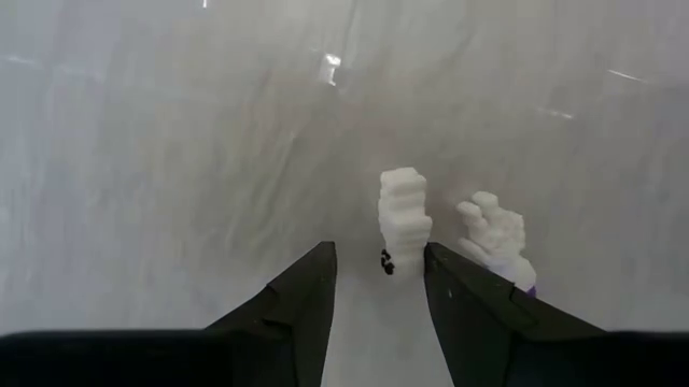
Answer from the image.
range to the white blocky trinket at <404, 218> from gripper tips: 20 millimeters.
